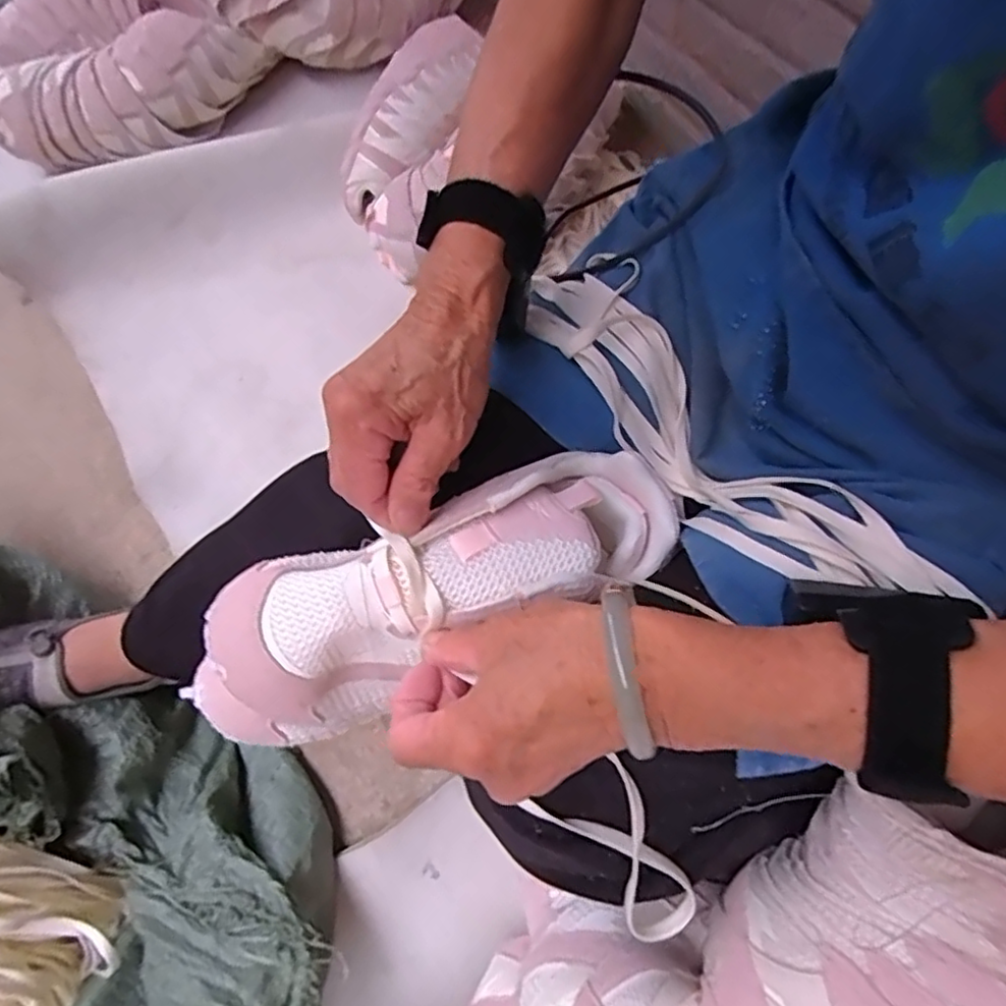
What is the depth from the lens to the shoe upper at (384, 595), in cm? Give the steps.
Edge pixels: (183, 692), (677, 508)
Actual size parallel to the image plane ~ 27.6 cm
Size in the image = sqrt((677 - 183)**2 + (692 - 508)**2) = 527 px
Focal length ~ 660 px
Depth = focal length * actual size / size in the image = 660 * 27.6 / 527 = 34.6 cm
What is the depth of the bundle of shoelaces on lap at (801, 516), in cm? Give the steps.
Edge pixels: (534, 278), (990, 612)
Actual size parallel to the image plane ~ 31.2 cm
Size in the image = sqrt((990 - 534)**2 + (612 - 278)**2) = 565 px
Depth = focal length * actual size / size in the image = 660 * 31.2 / 565 = 36.4 cm
